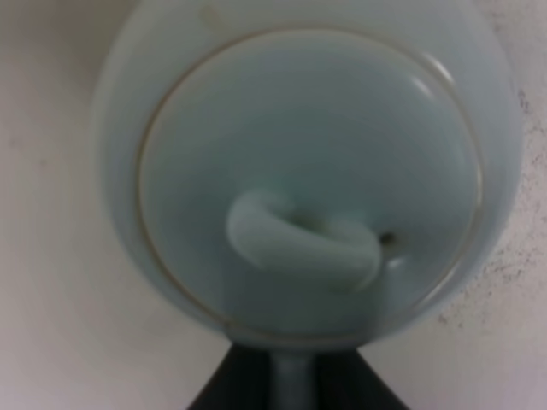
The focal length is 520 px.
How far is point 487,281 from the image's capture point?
0.16m

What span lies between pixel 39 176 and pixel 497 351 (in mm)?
155

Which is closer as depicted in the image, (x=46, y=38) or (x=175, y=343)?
(x=46, y=38)

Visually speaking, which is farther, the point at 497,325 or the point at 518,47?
the point at 497,325

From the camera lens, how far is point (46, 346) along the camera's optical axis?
7.37 inches

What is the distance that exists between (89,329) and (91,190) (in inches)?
2.12

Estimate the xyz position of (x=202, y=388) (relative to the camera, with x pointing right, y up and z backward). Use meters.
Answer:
(-0.013, -0.030, -0.088)

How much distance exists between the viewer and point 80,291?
0.577ft

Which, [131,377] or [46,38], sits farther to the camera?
[131,377]

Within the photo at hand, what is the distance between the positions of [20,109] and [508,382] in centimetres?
17.6

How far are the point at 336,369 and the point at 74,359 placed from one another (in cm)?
12.6

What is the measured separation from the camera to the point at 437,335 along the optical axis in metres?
0.17

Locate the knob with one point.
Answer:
(303, 243)

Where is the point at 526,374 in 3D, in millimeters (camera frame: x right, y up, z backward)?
(82, -55, -173)

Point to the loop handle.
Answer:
(292, 376)

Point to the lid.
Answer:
(308, 128)

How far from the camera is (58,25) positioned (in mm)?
139

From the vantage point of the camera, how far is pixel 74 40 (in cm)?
14.1

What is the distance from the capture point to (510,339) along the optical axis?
6.61 inches

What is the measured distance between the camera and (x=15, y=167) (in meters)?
0.16
